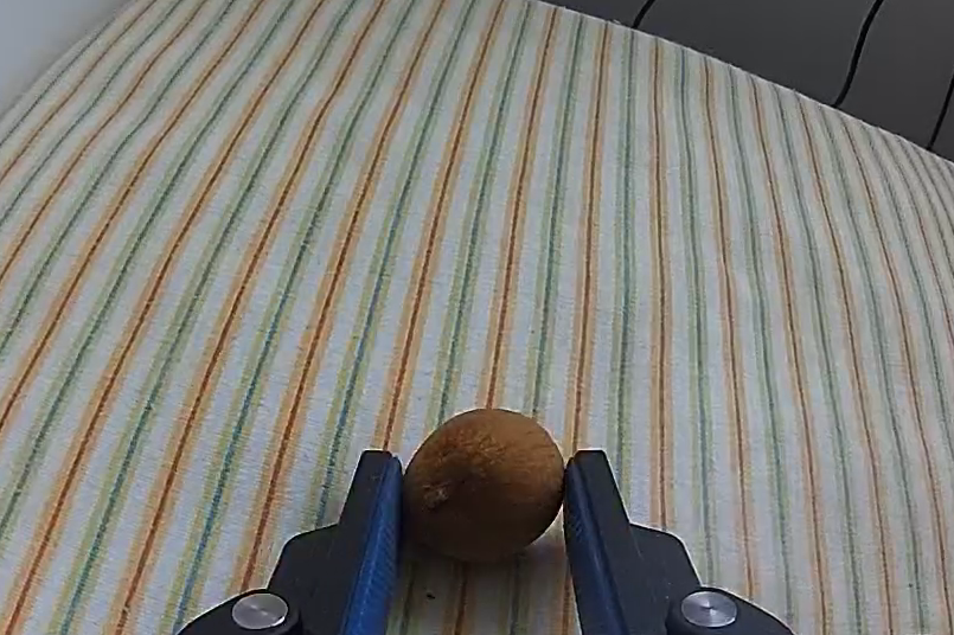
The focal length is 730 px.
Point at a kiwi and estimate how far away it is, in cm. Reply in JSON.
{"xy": [486, 483], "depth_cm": 11.1}
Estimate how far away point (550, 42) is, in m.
0.228
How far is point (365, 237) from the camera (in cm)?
16.1
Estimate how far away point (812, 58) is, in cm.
38.5
